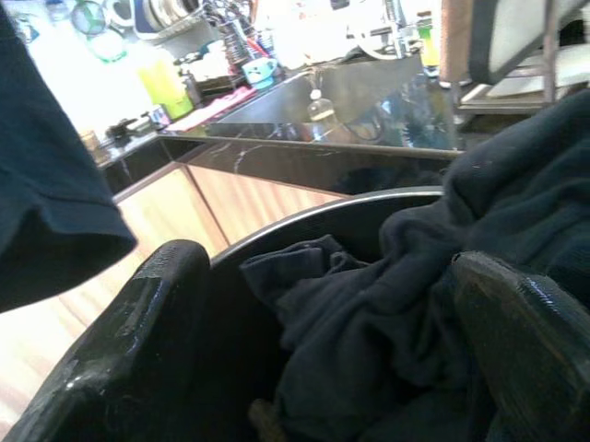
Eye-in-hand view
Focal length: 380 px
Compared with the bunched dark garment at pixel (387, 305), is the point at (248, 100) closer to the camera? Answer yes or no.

No.

